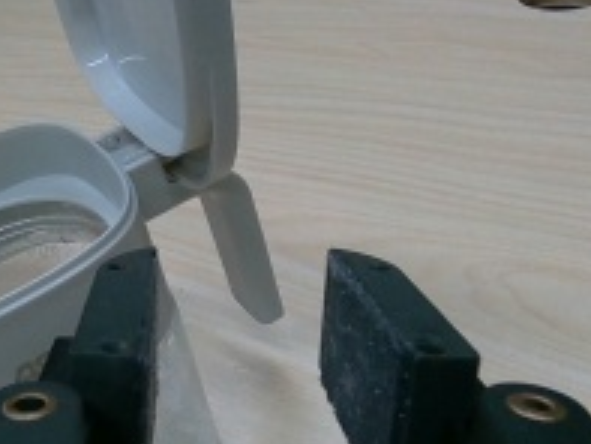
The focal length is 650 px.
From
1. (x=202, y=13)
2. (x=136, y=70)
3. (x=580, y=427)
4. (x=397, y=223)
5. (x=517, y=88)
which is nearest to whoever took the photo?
(x=580, y=427)

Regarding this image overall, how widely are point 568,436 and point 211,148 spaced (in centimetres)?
9.3

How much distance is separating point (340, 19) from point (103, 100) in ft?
1.023

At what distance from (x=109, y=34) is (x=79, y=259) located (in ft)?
0.228

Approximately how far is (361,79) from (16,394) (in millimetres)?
345

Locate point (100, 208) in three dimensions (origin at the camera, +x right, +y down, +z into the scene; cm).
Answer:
(-5.2, -0.4, 16.8)

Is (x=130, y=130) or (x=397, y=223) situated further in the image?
(x=397, y=223)

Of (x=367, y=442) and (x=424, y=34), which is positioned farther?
(x=424, y=34)

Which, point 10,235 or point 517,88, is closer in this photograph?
point 10,235

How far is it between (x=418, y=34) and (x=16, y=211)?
0.310m

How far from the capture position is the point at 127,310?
8.1 centimetres

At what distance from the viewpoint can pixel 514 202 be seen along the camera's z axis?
0.955 ft

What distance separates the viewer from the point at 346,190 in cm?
31.0

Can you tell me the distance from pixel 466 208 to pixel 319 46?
182 mm

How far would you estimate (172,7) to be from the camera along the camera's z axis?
0.392ft

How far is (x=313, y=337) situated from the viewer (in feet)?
0.797

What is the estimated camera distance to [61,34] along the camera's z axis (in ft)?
1.686

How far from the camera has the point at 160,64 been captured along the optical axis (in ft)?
0.486

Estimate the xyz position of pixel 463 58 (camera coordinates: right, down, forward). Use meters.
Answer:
(0.092, -0.091, 0.393)

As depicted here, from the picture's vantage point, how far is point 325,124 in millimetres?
356

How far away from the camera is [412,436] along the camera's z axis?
7.8 centimetres

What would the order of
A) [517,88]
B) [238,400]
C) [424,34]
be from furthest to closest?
[424,34] > [517,88] > [238,400]

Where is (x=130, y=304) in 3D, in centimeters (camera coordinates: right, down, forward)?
(-2.1, 1.1, 8.2)
